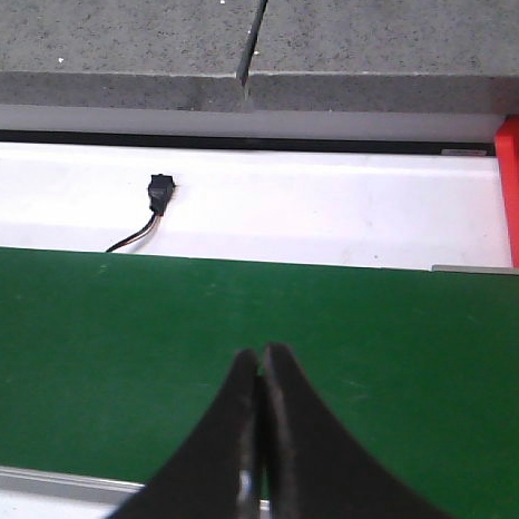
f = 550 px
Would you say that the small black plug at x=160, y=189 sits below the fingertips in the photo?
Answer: No
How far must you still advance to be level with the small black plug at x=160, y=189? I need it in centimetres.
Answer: 39.0 cm
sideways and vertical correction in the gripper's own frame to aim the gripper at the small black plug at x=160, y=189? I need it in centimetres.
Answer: Left 9.4 cm; down 6.2 cm
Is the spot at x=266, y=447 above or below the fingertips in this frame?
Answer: Below
